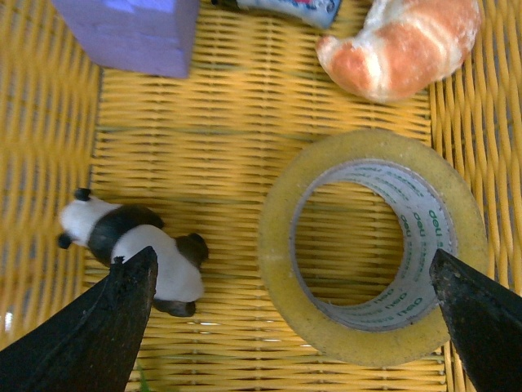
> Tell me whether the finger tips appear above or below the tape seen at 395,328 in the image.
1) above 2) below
1
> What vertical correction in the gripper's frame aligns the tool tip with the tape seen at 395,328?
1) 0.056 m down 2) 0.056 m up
1
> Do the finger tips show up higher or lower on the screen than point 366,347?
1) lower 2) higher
2
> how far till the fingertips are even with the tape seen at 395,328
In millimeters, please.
19 mm
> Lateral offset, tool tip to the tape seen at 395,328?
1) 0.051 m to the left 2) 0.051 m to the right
2
